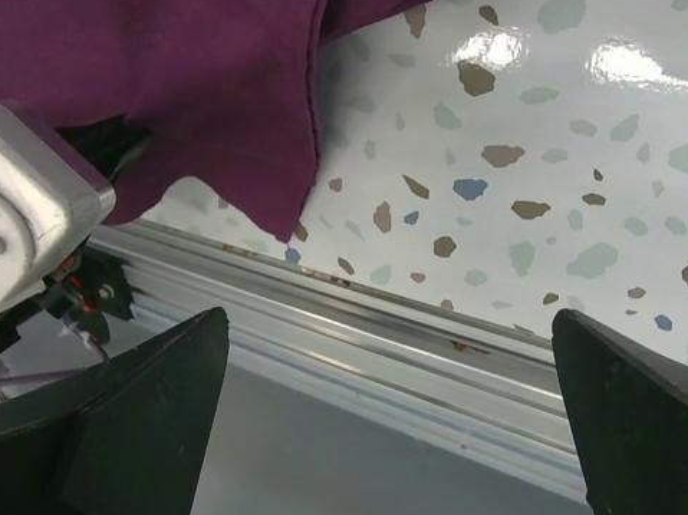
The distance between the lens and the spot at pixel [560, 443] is 346 mm.
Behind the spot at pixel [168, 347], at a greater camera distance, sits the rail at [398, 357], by 272 mm.
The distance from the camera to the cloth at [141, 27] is 287 mm.
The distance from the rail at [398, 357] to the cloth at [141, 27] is 249 mm.
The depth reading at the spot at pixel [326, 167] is 329 mm.
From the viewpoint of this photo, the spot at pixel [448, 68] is 258 mm away.
